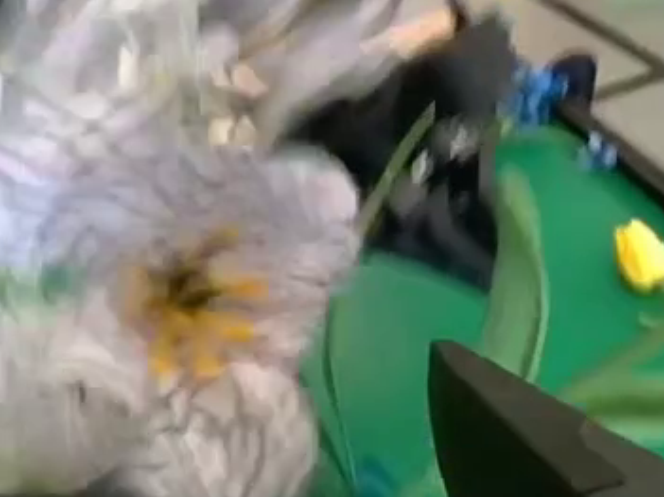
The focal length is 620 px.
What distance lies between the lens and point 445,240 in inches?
12.57

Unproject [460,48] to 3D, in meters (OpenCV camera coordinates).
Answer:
(0.056, -0.087, 0.274)

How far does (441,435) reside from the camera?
98mm

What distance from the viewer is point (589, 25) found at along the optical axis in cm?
243.1

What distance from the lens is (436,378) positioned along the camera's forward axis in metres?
0.102

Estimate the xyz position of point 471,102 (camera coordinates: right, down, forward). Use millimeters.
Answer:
(65, -68, 296)

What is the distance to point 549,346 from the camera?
0.443 m

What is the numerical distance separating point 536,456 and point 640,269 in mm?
442

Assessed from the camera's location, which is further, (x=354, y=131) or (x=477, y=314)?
(x=477, y=314)

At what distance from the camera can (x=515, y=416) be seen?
7.6 centimetres

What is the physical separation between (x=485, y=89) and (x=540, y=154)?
33.0 cm

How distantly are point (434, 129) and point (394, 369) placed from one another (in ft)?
0.642

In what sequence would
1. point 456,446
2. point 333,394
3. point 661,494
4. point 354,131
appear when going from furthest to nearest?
point 333,394 > point 354,131 > point 456,446 > point 661,494

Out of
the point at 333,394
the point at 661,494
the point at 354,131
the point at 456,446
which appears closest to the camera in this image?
the point at 661,494

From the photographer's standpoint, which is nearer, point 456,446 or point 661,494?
point 661,494

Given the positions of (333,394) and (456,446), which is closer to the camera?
(456,446)

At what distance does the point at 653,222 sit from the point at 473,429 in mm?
496

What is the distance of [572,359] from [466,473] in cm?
37.8

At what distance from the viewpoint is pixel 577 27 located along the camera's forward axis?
2430 mm

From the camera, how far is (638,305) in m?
0.459

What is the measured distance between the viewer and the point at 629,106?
2027 millimetres

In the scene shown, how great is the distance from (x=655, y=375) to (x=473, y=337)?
0.119 m

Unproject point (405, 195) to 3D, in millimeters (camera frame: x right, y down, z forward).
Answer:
(35, -25, 299)
